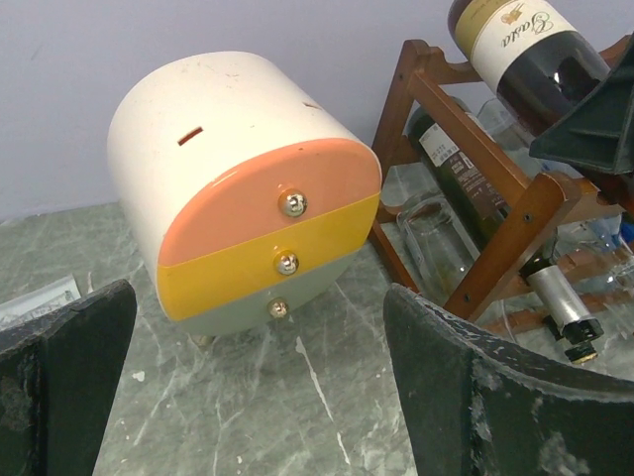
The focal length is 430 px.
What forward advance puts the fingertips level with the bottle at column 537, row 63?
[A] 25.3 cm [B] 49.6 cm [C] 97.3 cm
[A] 25.3 cm
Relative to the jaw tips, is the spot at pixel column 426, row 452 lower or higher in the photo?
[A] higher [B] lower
[B] lower
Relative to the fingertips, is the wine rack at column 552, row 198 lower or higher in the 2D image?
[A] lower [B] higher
[B] higher
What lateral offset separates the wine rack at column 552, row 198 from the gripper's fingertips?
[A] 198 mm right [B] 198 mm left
[A] 198 mm right
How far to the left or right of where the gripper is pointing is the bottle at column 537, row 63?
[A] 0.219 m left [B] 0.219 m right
[B] 0.219 m right
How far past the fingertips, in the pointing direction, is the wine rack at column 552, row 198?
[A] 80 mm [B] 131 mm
[B] 131 mm
